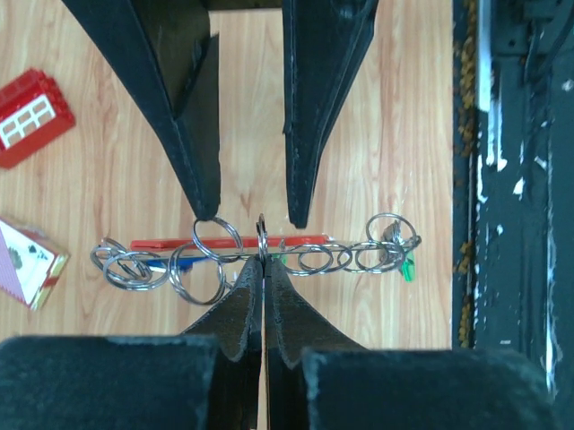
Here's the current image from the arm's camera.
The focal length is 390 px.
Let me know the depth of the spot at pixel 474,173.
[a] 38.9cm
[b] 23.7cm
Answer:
[a] 38.9cm
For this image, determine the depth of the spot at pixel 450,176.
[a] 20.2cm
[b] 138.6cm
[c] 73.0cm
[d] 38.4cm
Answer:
[d] 38.4cm
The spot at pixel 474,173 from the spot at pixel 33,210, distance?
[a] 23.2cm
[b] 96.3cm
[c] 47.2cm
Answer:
[c] 47.2cm
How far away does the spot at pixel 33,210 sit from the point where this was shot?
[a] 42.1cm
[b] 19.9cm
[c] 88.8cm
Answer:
[a] 42.1cm
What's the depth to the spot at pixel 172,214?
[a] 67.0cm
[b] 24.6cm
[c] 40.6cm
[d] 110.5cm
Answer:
[c] 40.6cm
